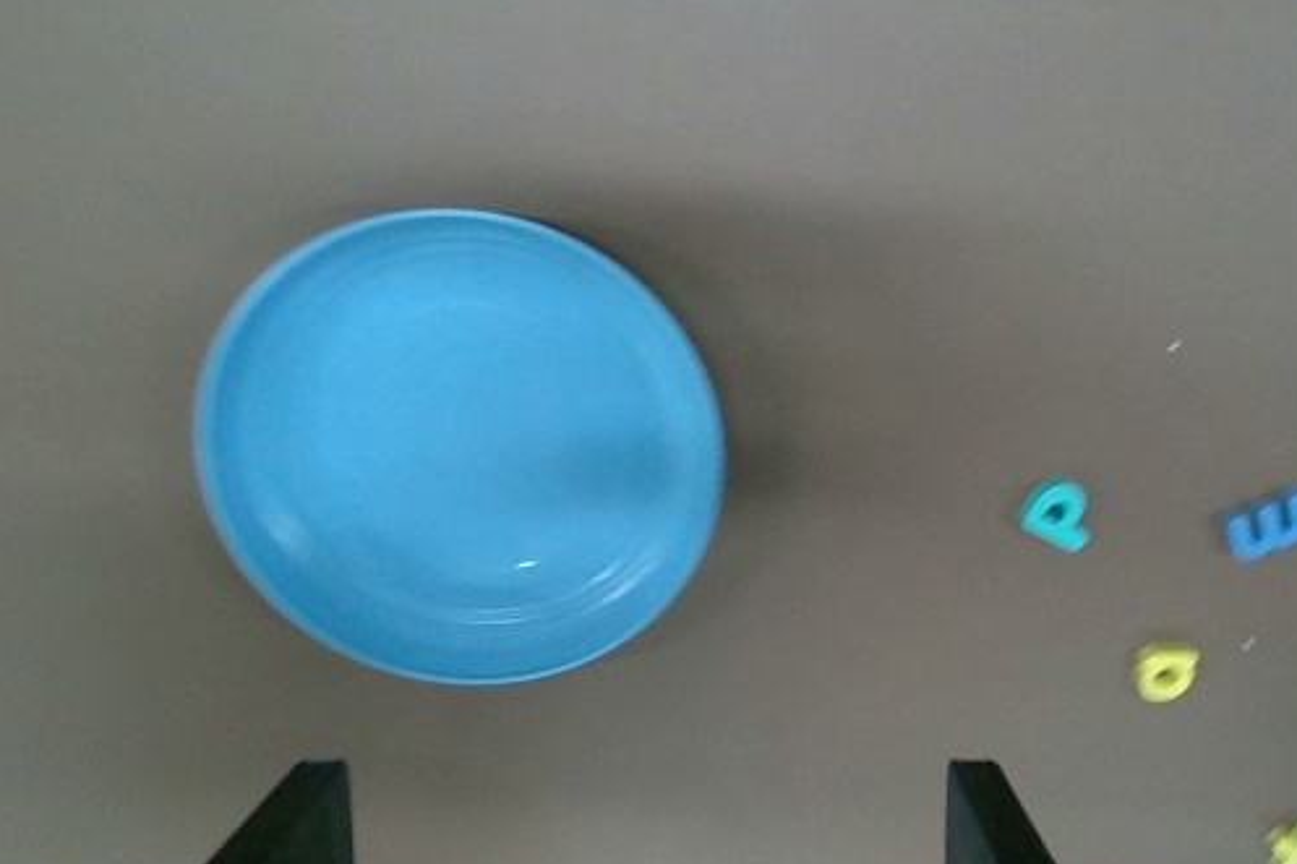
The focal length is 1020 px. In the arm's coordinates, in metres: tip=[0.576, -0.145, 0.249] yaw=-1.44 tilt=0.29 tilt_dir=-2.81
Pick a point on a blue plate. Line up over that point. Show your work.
Blue plate: pixel (463, 447)
Spot straight below the gripper: (649, 341)
Gap right in the image ≈ -0.075 m
Gap up in the image ≈ -0.045 m
Image right, in the arm's axes = (cos(yaw), sin(yaw)) = (cos(-1.44), sin(-1.44)) = (0.130, -0.991)
Image up, in the arm's axes = (-sin(yaw), cos(yaw)) = (0.991, 0.130)
Move = gap right × image right + gap up × image up = -0.075 × (0.130, -0.991) + (-0.045) × (0.991, 0.130) = (-0.054, 0.068) m
New position = tip + move = (0.576, -0.145) + (-0.054, 0.068) = (0.522, -0.077) m
Distance to move = √((-0.054)² + 0.068²) = 0.087 m
Lined up already (within 0.02 m)? 0.087 ≥ 0.02, so no
